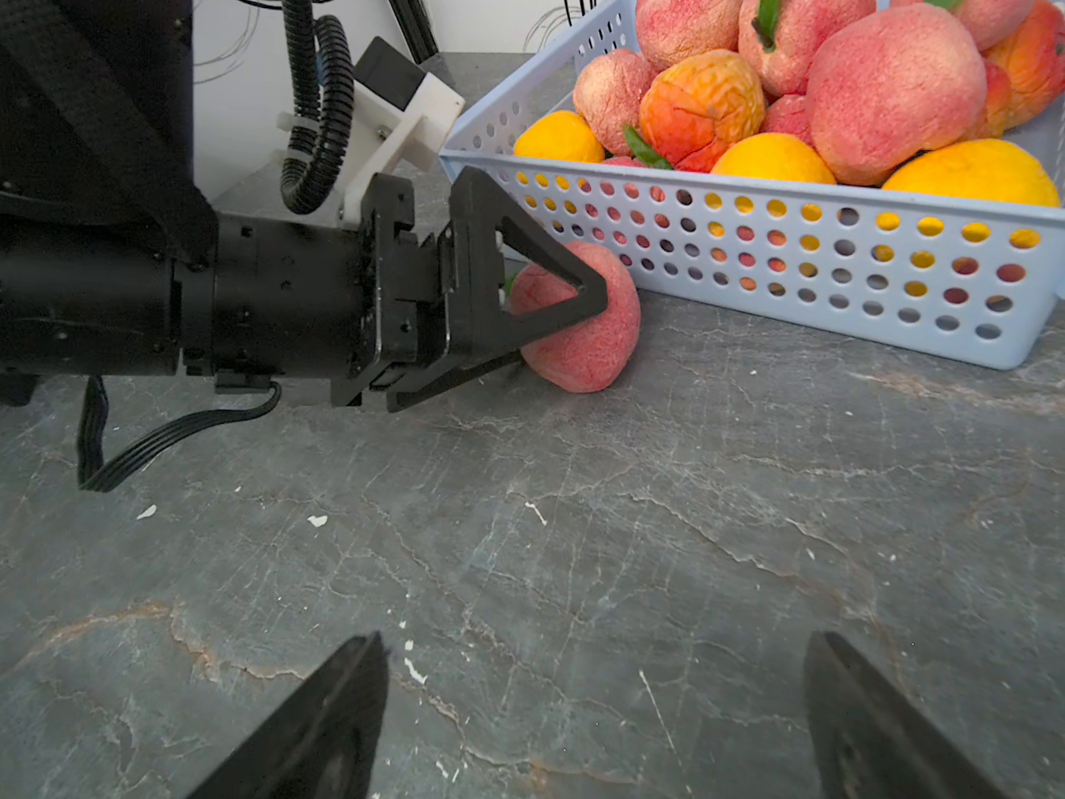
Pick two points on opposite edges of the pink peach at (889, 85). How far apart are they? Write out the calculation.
Real size ≈ 6.1 cm
Opposite edges: (854, 22), (924, 149)
Apparent size = √((924 - 854)² + (149 - 22)²) = 145 px
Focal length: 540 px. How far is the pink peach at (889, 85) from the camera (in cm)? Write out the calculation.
Distance from the camera = focal length × real size / apparent size = 540 × 6.1 / 145 = 22.7 cm
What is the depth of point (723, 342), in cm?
28.5
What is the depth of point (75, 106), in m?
0.126
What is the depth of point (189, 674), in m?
0.233
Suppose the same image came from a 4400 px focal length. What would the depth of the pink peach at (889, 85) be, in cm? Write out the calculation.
Distance from the camera = focal length × real size / apparent size = 4400 × 6.1 / 145 = 185.1 cm
